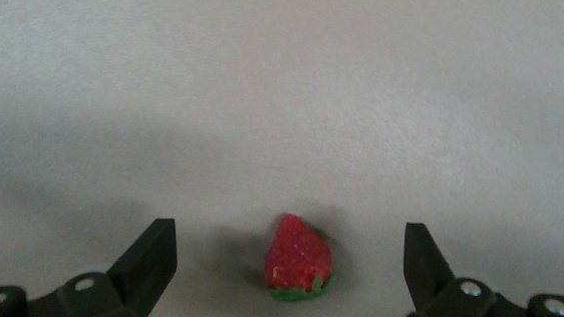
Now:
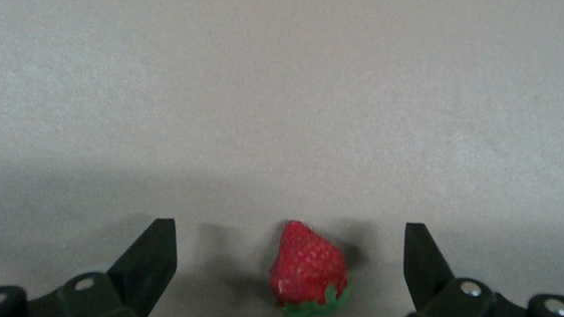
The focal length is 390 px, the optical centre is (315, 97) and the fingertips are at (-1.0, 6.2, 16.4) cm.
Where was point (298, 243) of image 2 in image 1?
[294, 236]
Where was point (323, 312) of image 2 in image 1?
[308, 298]
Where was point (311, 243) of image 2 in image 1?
[305, 238]
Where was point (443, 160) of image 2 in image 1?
[434, 163]
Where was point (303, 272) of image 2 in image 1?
[296, 263]
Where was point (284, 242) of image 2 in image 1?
[281, 233]
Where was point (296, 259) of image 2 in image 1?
[291, 250]
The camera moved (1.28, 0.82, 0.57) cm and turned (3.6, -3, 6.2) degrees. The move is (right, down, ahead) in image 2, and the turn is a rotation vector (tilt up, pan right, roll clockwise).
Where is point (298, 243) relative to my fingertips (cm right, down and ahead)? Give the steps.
In image 1: (294, 236)
Lens distortion: small
Without the rotation = (294, 236) rotated by (-3.6, 3, -6.2) degrees = (331, 265)
Shift in x = 331 - 298 = 33 px
Pixels from centre = 331 - 315 = 16 px
Depth = (focal length * move right - pixels from centre * move ahead) / shift = (390 * 1.28 - 16 * 0.57) / 33 = (499.2 - 9.12) / 33 = 490.08 / 33 = 14.9 cm
Right of the camera = (x - centre x) * depth / focal length = (298 - 315) * 14.9 / 390 = -0.6 cm
Down from the camera = (y - centre y) * depth / focal length = (243 - 97) * 14.9 / 390 = 5.6 cm
From the fingertips = (right, down, depth) - fingertips = (-0.6, 5.6, 14.9) - (-1.0, 6.2, 16.4) = (0.4, -0.6, -1.5) cm
Would the fingertips close on that exact spot? yes
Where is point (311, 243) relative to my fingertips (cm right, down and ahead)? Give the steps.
In image 1: (305, 238)
Lens distortion: small
Without the rotation = (305, 238) rotated by (-3.6, 3, -6.2) degrees = (342, 266)
Shift in x = 342 - 311 = 31 px
Pixels from centre = 342 - 315 = 27 px
Depth = (focal length * move right - pixels from centre * move ahead) / shift = (390 * 1.28 - 27 * 0.57) / 31 = (499.2 - 15.39) / 31 = 483.81 / 31 = 15.6 cm
Right of the camera = (x - centre x) * depth / focal length = (311 - 315) * 15.6 / 390 = -0.2 cm
Down from the camera = (y - centre y) * depth / focal length = (243 - 97) * 15.6 / 390 = 5.8 cm
From the fingertips = (right, down, depth) - fingertips = (-0.2, 5.8, 15.6) - (-1.0, 6.2, 16.4) = (0.8, -0.4, -0.8) cm
Would the fingertips close on that exact spot? yes
